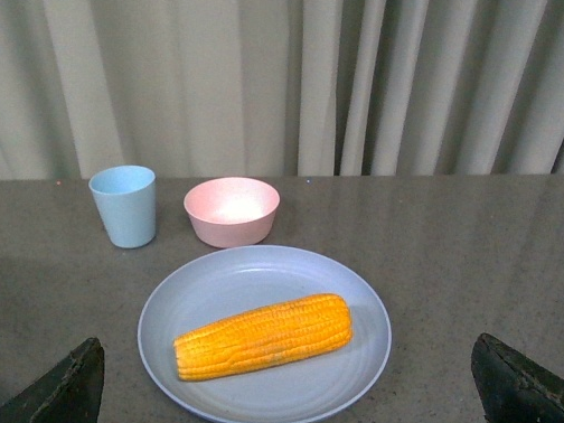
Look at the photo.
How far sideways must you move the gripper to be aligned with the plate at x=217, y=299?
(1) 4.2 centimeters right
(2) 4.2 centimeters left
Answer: (2)
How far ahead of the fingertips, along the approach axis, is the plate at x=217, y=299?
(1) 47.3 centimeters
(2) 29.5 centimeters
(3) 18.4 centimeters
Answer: (2)
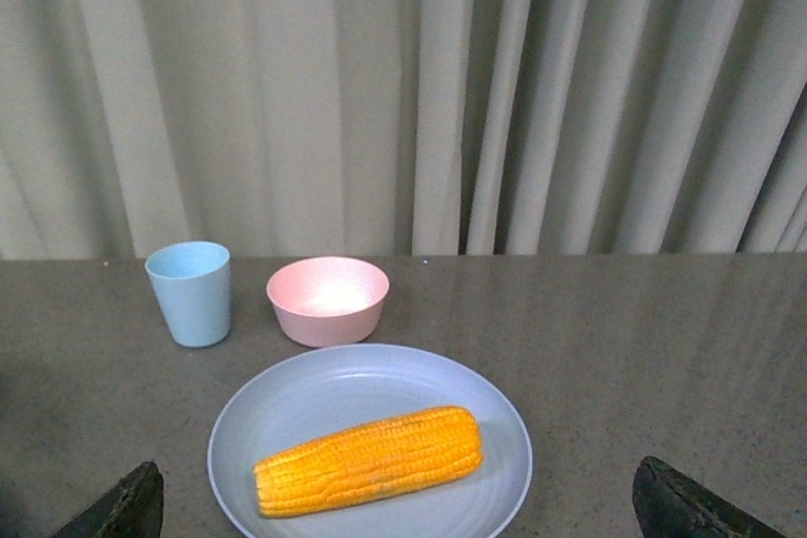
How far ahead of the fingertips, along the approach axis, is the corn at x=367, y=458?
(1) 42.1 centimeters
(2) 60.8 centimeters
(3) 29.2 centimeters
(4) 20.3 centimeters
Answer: (4)
